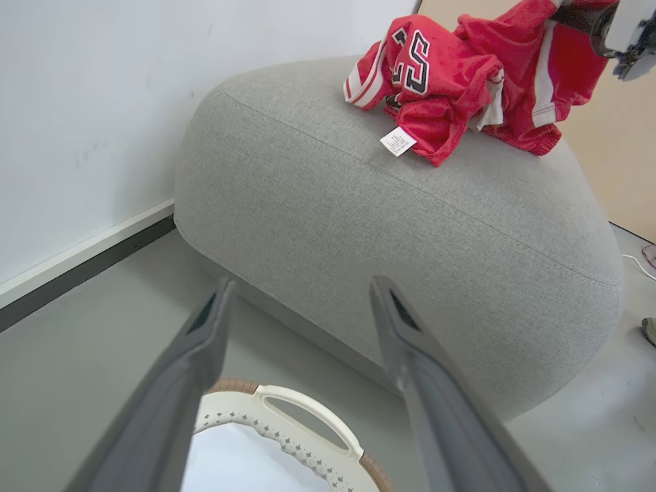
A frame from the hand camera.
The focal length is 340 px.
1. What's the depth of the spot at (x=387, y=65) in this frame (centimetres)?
Seen from the camera, the spot at (x=387, y=65) lies at a depth of 38.4 cm.
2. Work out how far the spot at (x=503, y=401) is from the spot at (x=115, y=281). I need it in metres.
As the crow flies, the spot at (x=503, y=401) to the spot at (x=115, y=281) is 0.584 m.
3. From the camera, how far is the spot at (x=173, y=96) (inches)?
The spot at (x=173, y=96) lies at roughly 19.7 in from the camera.
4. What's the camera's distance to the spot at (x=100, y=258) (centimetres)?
Looking through the camera, the spot at (x=100, y=258) is about 50.9 cm away.
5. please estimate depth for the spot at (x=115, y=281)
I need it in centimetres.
The spot at (x=115, y=281) sits 52.1 cm from the camera.
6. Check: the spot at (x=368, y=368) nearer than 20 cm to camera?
no
